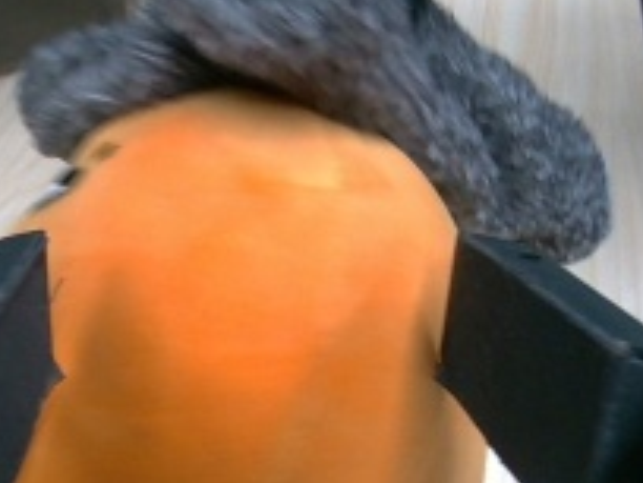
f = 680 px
the surface at column 64, row 29 depth (from camera) (centimetres): 31.5
real distance the surface at column 357, row 396 to the orange plush ball at column 247, row 329 (centimetres): 2.0
line length the surface at column 64, row 29 to the surface at column 326, row 364 (centimetres): 27.1
estimated depth of the orange plush ball at column 247, row 329 (centimetres): 10.3
